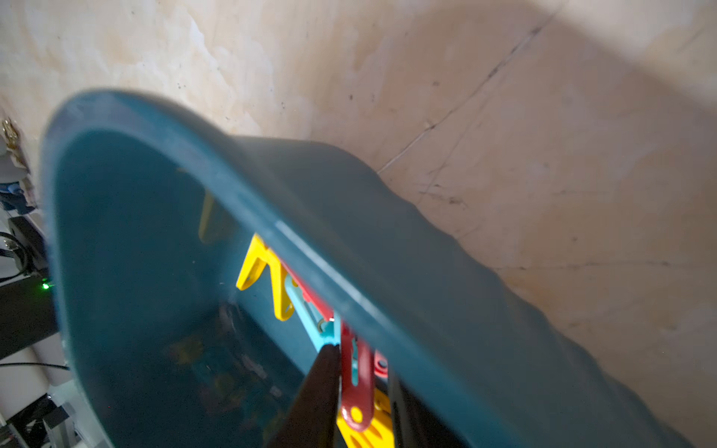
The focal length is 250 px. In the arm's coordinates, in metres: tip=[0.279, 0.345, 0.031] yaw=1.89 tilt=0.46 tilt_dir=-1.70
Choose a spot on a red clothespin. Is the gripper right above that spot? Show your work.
Red clothespin: at (357, 403)
Going straight down, the gripper lands at: (360, 364)
Offset right in the image ≈ 0.004 m
Offset up in the image ≈ -0.004 m
Image right, in the arm's axes = (cos(yaw), sin(yaw)) = (cos(1.89), sin(1.89)) = (-0.314, 0.949)
Image up, in the arm's axes = (-sin(yaw), cos(yaw)) = (-0.949, -0.314)
Move = offset right × image right + offset up × image up = 0.004 × (-0.314, 0.949) + (-0.004) × (-0.949, -0.314) = (0.003, 0.005) m
Target = tip + move = (0.279, 0.345) + (0.003, 0.005) = (0.282, 0.350) m
Distance to move = √(0.003² + 0.005²) = 0.006 m
Lined up (within 0.02 m)? 0.006 < 0.02, so yes
